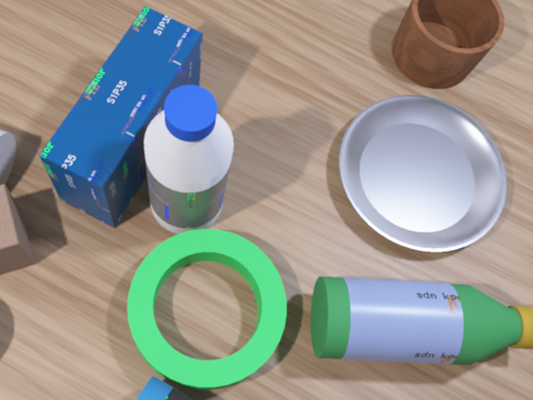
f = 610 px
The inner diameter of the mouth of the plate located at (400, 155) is 13.3 centimeters.
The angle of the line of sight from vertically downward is 23 deg.
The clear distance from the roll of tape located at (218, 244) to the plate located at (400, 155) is 8.1 centimeters.
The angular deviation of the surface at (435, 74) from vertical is 2 deg.
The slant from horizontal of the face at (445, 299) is 23 deg.
